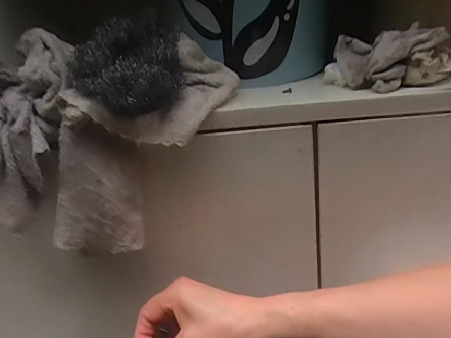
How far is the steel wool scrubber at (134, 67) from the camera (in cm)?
37.5
